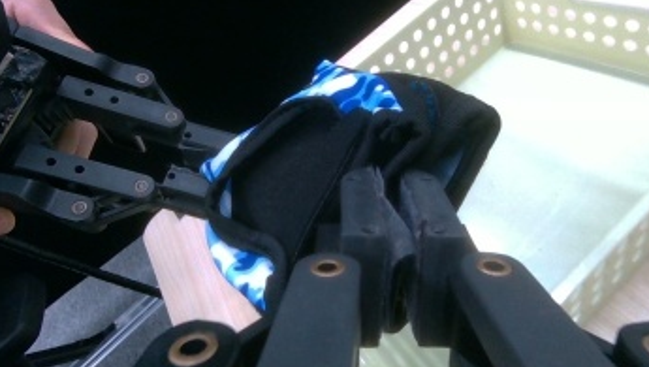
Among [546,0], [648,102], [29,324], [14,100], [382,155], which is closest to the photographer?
[382,155]

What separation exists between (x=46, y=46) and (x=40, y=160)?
48 millimetres

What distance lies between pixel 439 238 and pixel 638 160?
9.58 inches

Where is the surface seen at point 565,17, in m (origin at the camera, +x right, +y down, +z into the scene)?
(0.183, -0.126, 0.296)

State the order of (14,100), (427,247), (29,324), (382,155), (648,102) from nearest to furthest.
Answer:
(427,247), (382,155), (14,100), (648,102), (29,324)

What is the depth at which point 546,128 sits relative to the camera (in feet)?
0.932

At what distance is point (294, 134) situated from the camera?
11.8 cm

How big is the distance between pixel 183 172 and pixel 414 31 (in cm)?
21.4

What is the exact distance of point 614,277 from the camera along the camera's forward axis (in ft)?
0.615

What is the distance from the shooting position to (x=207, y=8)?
2.688 ft

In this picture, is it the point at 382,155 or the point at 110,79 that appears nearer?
the point at 382,155

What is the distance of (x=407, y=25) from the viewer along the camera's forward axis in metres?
0.300

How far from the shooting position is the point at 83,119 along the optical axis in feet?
0.618

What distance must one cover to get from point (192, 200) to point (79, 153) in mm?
76

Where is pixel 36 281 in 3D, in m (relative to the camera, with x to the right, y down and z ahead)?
(-0.251, 0.085, 0.372)

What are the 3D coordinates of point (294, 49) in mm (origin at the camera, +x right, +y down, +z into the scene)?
(-69, -312, 950)

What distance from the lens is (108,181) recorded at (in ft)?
0.550

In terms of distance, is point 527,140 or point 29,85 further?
point 527,140

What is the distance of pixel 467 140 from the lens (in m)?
0.100

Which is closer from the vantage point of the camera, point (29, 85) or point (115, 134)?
point (29, 85)

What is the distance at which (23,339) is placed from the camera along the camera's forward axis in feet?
1.083

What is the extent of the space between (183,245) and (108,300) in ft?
4.145

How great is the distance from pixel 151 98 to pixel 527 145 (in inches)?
9.58
